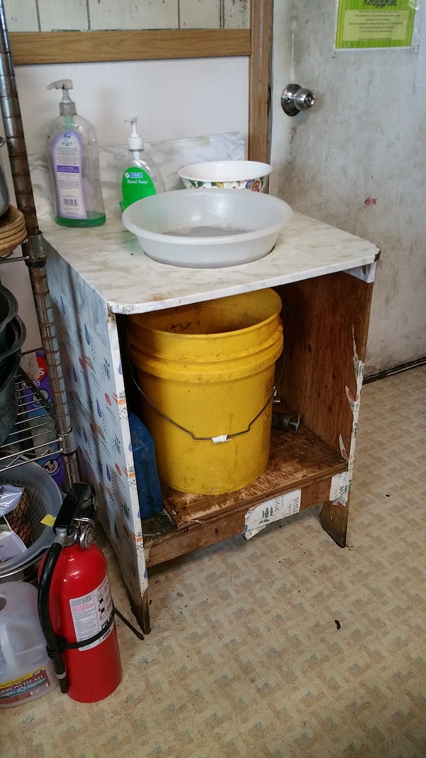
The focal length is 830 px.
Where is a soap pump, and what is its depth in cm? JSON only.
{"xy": [73, 165], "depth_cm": 159.1}
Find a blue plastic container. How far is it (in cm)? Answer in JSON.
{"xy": [145, 468], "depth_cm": 151.3}
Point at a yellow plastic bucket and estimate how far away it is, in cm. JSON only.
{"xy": [209, 388], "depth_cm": 149.9}
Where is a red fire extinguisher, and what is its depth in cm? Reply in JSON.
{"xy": [80, 604], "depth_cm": 139.1}
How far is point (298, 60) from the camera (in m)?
1.831
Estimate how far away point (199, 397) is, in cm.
150.5
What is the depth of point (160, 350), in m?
1.472
